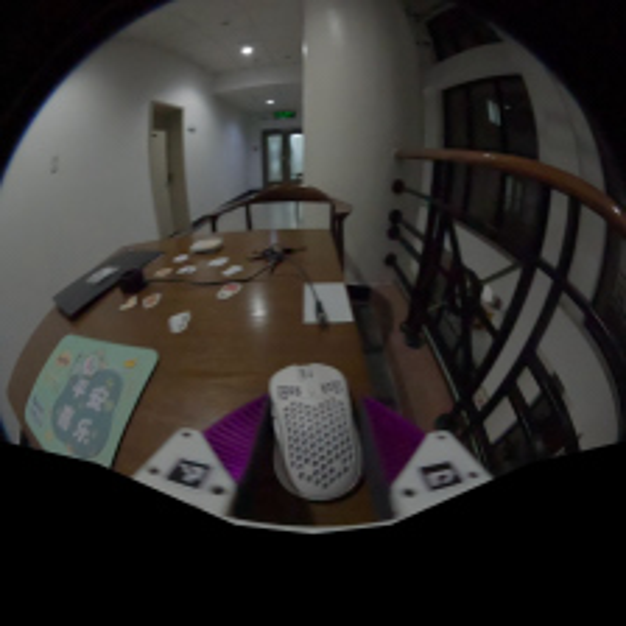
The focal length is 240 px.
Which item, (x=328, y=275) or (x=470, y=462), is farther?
(x=328, y=275)

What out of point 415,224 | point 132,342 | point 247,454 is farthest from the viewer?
point 415,224

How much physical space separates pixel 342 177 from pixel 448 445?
147.2cm

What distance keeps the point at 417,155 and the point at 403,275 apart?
727mm

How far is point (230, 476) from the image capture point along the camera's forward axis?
0.069 m

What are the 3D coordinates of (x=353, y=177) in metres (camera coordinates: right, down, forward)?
(0.231, -0.778, 1.250)

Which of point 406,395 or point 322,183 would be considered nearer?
point 406,395

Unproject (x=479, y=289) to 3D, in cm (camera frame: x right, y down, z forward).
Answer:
(51.3, -7.1, 62.8)

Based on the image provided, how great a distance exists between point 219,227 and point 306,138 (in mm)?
2658

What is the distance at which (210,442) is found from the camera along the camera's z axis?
87 mm

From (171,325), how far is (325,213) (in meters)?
1.460

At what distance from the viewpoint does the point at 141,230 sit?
2.184 metres

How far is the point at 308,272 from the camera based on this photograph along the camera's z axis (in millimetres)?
418

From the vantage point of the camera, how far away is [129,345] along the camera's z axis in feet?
0.825

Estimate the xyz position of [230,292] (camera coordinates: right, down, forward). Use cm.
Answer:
(-12.8, -3.1, 36.3)

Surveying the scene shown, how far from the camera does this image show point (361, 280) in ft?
5.284

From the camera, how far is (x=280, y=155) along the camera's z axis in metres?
5.715

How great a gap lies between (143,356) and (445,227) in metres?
0.995

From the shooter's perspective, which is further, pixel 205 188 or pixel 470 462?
pixel 205 188

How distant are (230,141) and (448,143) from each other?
4895 mm

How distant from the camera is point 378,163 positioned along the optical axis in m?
1.165

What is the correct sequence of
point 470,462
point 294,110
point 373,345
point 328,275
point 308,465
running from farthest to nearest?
point 294,110, point 373,345, point 328,275, point 308,465, point 470,462

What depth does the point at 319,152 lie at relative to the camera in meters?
1.282
